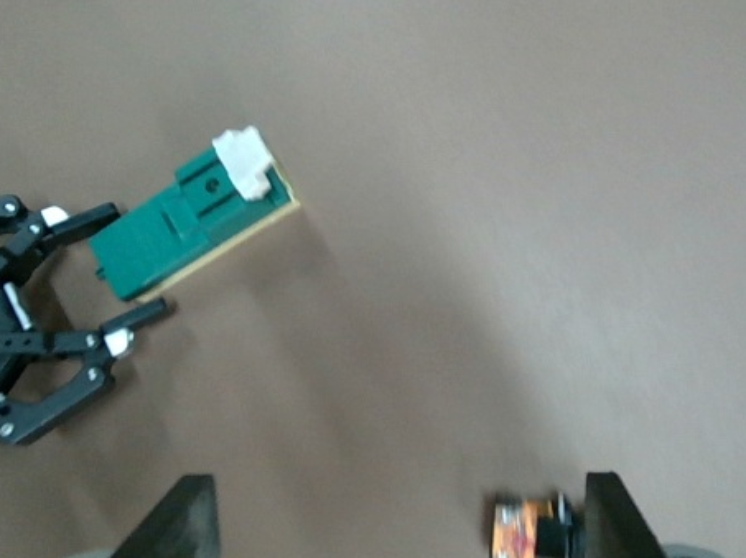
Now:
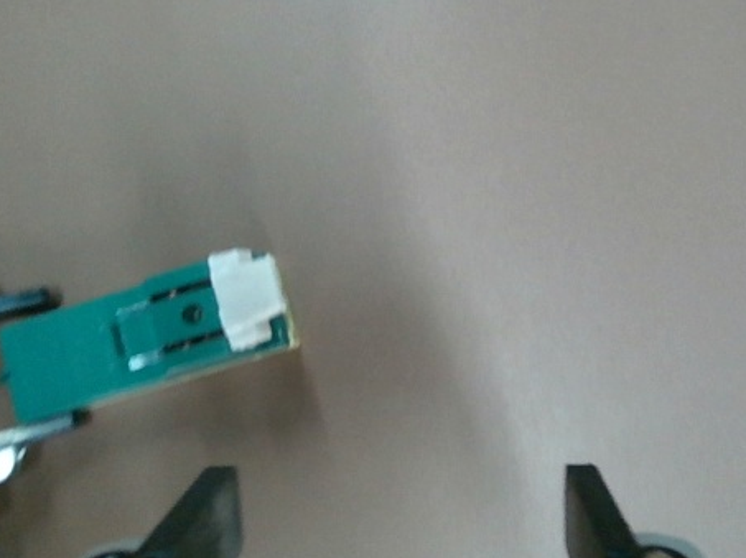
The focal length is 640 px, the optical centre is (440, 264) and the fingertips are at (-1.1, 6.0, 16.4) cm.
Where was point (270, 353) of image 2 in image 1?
[280, 212]
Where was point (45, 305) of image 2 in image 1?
[115, 214]
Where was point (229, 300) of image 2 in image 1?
[233, 164]
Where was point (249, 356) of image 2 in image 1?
[264, 215]
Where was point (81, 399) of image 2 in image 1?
[155, 272]
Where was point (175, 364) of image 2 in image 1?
[209, 223]
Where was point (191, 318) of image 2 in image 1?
[212, 188]
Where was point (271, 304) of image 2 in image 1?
[261, 158]
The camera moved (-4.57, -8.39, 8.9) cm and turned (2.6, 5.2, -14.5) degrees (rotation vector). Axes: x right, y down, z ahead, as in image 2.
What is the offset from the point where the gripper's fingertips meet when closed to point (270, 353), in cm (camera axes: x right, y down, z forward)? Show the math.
Match in image 1: (280, 212)
Lens distortion: small
Corrected for the turn = (280, 212) rotated by (-2.6, -5.2, 14.5) degrees = (233, 193)
Shift in y = 193 − 353 = -160 px
Pixels from centre = 193 − 264 = -71 px
Depth = (focal length × move down − pixels from centre × move ahead) / shift = (640 × (-8.39) − (-71) × 8.9) / (-160) = (-5369.6 − (-631.9)) / (-160) = -4737.7 / (-160) = 29.6 cm
Right of the camera = (x − centre x) × depth / focal length = (270 − 440) × 29.6 / 640 = -7.9 cm
Down from the camera = (y − centre y) × depth / focal length = (353 − 264) × 29.6 / 640 = 4.1 cm
From the fingertips = (right, down, depth) − fingertips = (-7.9, 4.1, 29.6) − (-1.1, 6.0, 16.4) = (-6.8, -1.9, 13.2) cm
Would closing now pinch that exact spot? no
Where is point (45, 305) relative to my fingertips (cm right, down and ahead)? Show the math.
Match in image 1: (115, 214)
Lens distortion: small
Corrected for the turn = (115, 214) rotated by (-2.6, -5.2, 14.5) degrees = (62, 150)
Shift in y = 150 − 305 = -155 px
Pixels from centre = 150 − 264 = -114 px
Depth = (focal length × move down − pixels from centre × move ahead) / shift = (640 × (-8.39) − (-114) × 8.9) / (-155) = (-5369.6 − (-1014.6)) / (-155) = -4355 / (-155) = 28.1 cm
Right of the camera ≈ -17.6 cm
Down from the camera ≈ 1.8 cm
From the fingertips = (right, down, depth) − fingertips = (-17.6, 1.8, 28.1) − (-1.1, 6.0, 16.4) = (-16.5, -4.2, 11.7) cm
Would closing now pinch that exact spot? no
